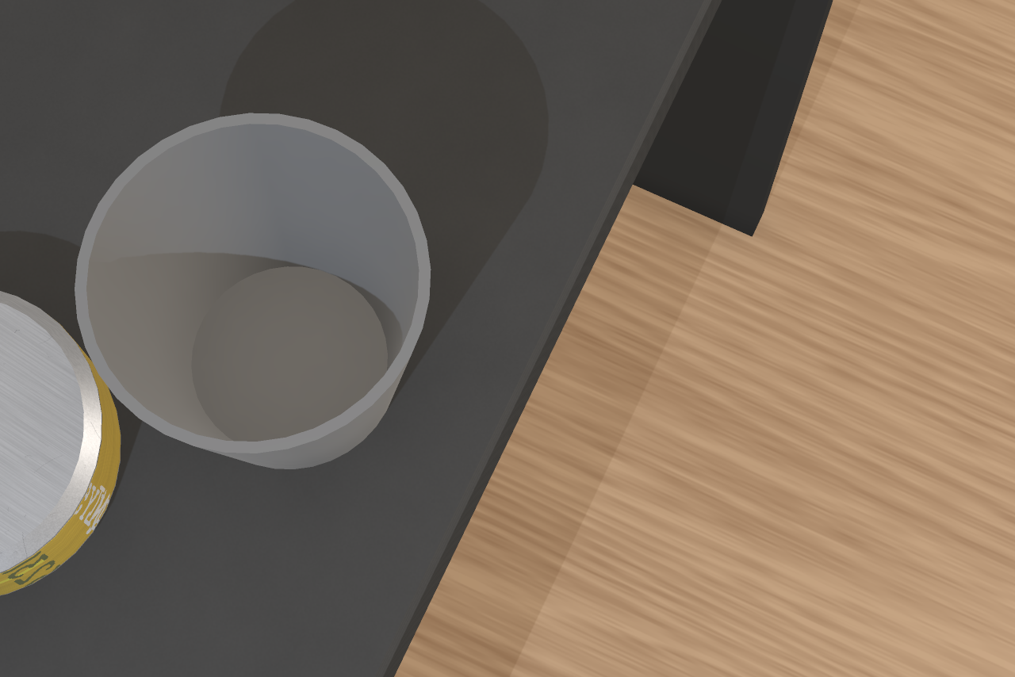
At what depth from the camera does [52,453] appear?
0.55 meters

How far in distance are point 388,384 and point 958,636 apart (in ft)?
3.04

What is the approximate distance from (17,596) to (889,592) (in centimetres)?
88.4

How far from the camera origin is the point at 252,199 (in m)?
0.56

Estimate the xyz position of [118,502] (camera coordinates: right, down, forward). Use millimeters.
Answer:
(-112, 47, 584)

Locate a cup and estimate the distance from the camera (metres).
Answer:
(255, 288), 0.596 metres

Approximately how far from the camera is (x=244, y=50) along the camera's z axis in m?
0.62

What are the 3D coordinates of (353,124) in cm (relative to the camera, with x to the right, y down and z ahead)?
(-4.7, -6.5, 61.4)

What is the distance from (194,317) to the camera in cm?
58.8

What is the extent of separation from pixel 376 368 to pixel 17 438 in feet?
0.34

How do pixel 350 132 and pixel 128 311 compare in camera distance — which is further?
pixel 350 132

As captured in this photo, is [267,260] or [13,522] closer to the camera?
[13,522]

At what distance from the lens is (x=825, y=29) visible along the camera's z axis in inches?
57.94

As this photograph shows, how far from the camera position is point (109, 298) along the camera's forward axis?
0.53 metres

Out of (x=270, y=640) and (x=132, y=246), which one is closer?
(x=132, y=246)

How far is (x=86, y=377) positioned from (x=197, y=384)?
1.53 inches

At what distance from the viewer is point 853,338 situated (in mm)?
1409

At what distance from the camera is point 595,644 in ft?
4.44
